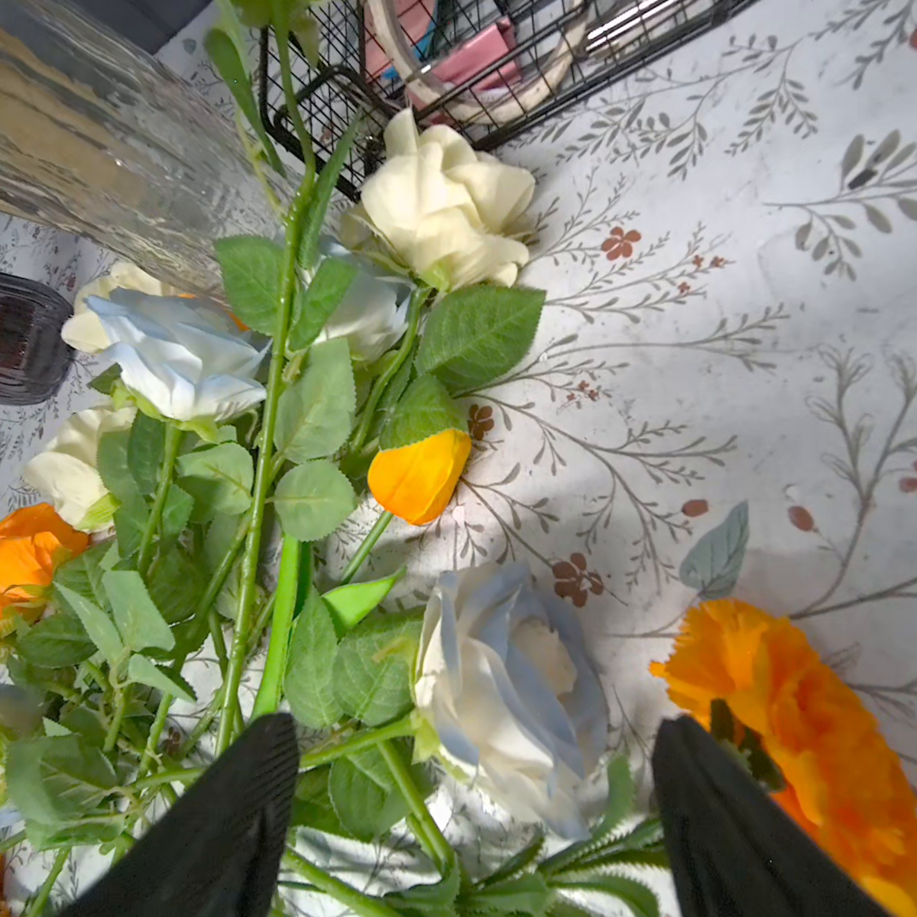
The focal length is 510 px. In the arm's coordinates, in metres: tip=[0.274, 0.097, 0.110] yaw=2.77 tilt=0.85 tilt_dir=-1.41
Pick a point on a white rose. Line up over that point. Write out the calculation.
White rose: pixel (504, 674)
Going straight down, the gripper lands at: (626, 669)
Error right in the image ≈ -0.021 m
Error up in the image ≈ 0.002 m
Image right, in the arm's axes = (cos(yaw), sin(yaw)) = (cos(2.77), sin(2.77)) = (-0.932, 0.363)
Image up, in the arm's axes = (-sin(yaw), cos(yaw)) = (-0.363, -0.932)
Move = error right × image right + error up × image up = -0.021 × (-0.932, 0.363) + 0.002 × (-0.363, -0.932) = (0.019, -0.009) m
Goal = tip + move = (0.274, 0.097) + (0.019, -0.009) = (0.293, 0.088) m
Distance to move = √(0.019² + (-0.009)²) = 0.021 m
Lined up before moving (within 0.02 m)? 0.021 ≥ 0.02, so no
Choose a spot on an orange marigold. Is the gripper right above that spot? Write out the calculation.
Orange marigold: pixel (801, 716)
Going straight down, the gripper lands at: (626, 669)
Error right in the image ≈ 0.052 m
Error up in the image ≈ -0.001 m
Image right, in the arm's axes = (cos(yaw), sin(yaw)) = (cos(2.77), sin(2.77)) = (-0.932, 0.363)
Image up, in the arm's axes = (-sin(yaw), cos(yaw)) = (-0.363, -0.932)
Move = error right × image right + error up × image up = 0.052 × (-0.932, 0.363) + (-0.001) × (-0.363, -0.932) = (-0.048, 0.020) m
Goal = tip + move = (0.274, 0.097) + (-0.048, 0.020) = (0.226, 0.117) m
Distance to move = √((-0.048)² + 0.020²) = 0.052 m
Lined up (within 0.02 m)? 0.052 ≥ 0.02, so no
